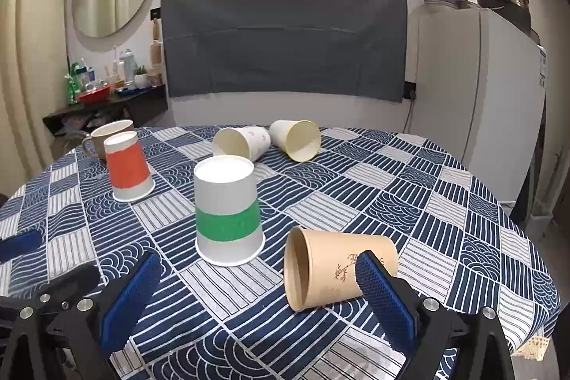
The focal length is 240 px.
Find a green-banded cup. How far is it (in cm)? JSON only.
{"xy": [226, 211], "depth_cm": 20.4}
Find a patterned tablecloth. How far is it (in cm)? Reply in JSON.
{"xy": [433, 207], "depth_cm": 29.5}
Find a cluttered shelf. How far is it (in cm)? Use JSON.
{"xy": [106, 97], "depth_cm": 92.9}
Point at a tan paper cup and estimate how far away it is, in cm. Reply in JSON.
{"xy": [335, 266], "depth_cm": 15.7}
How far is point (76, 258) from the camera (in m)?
0.223
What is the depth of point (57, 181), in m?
0.392
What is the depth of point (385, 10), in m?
0.769
